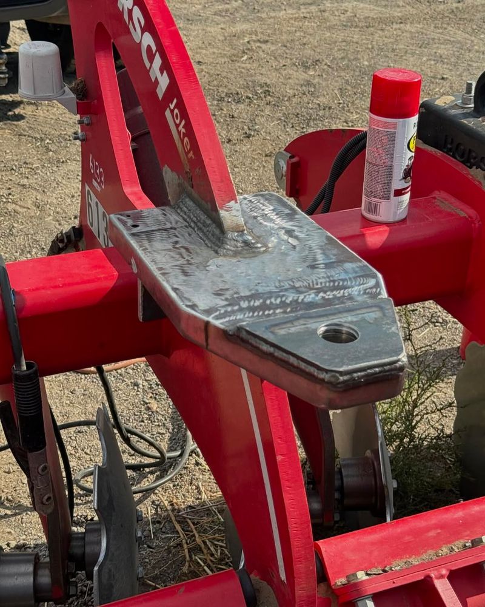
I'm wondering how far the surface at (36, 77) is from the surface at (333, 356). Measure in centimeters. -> about 111.7 cm
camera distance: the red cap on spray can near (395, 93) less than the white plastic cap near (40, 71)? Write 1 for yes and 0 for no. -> 1
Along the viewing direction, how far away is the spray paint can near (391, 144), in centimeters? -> about 160.2 cm
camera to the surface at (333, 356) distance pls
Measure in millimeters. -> about 1073 mm
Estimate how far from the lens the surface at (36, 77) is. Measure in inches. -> about 79.7 in
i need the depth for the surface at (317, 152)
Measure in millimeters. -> about 2013 mm
